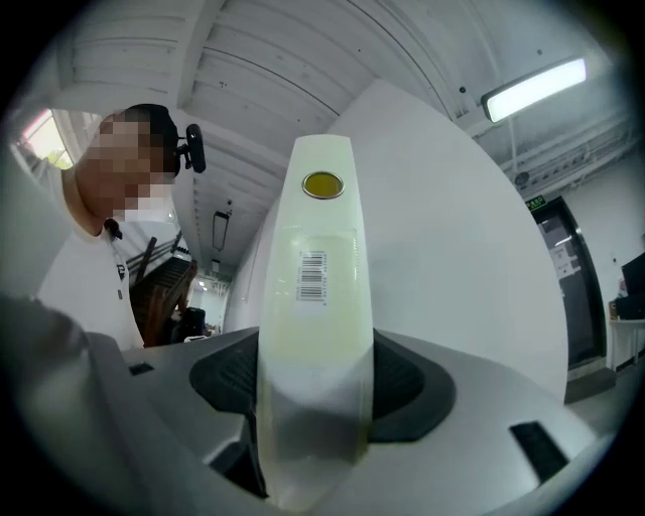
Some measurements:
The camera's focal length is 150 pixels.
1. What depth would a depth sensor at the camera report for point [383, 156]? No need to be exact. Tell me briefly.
The z-distance from the camera to point [383, 156] is 45 cm.
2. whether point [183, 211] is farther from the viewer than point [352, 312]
yes
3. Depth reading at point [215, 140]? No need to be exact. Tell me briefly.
Measured from the camera, point [215, 140] is 113 cm away.
